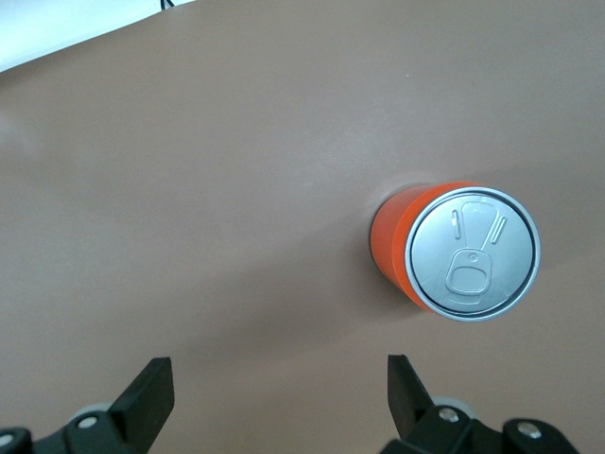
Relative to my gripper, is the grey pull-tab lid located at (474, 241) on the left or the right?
Right
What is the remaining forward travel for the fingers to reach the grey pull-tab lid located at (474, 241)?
~273 millimeters
